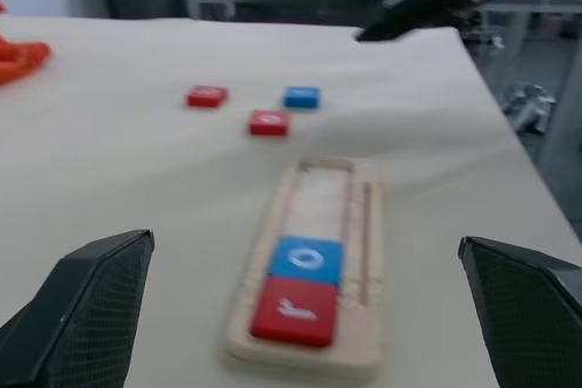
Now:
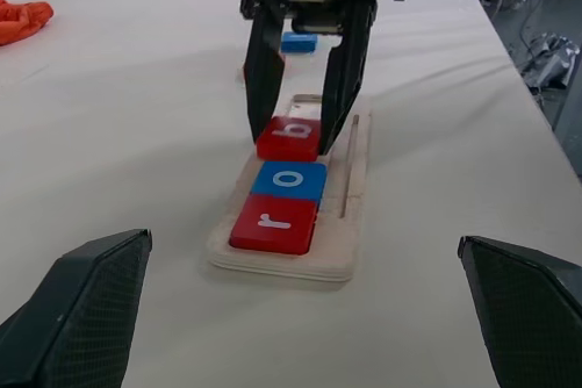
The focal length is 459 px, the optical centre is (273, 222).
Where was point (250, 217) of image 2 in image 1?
[269, 302]
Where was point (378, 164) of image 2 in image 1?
[392, 240]
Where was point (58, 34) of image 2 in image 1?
[56, 74]
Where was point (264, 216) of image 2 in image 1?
[284, 302]
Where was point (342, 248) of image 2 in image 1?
[366, 339]
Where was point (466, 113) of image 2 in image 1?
[472, 183]
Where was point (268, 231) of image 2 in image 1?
[290, 321]
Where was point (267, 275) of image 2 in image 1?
[289, 368]
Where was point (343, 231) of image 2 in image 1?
[365, 320]
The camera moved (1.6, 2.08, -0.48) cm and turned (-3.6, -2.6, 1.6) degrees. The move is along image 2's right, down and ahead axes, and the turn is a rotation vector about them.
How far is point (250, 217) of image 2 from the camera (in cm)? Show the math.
Match in image 1: (269, 302)
Lens distortion: small
Corrected for the turn = (269, 302) rotated by (3.6, 2.6, -1.6) degrees = (292, 272)
Parallax in y = 272 − 217 = 55 px
Pixels from centre = 272 − 222 = 50 px
Depth = (focal length × move down − pixels from centre × move ahead) ÷ parallax = (459 × 2.08 − 50 × (-0.48)) ÷ 55 = (954.72 − (-24)) ÷ 55 = 978.72 ÷ 55 = 17.8 cm
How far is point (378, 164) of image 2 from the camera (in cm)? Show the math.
Match in image 1: (392, 240)
Lens distortion: small
Corrected for the turn = (392, 240) rotated by (3.6, 2.6, -1.6) degrees = (415, 208)
Parallax in y = 208 − 164 = 44 px
Pixels from centre = 208 − 222 = -14 px
Depth = (focal length × move down − pixels from centre × move ahead) ÷ parallax = (459 × 2.08 − (-14) × (-0.48)) ÷ 44 = (954.72 − 6.72) ÷ 44 = 948 ÷ 44 = 21.5 cm
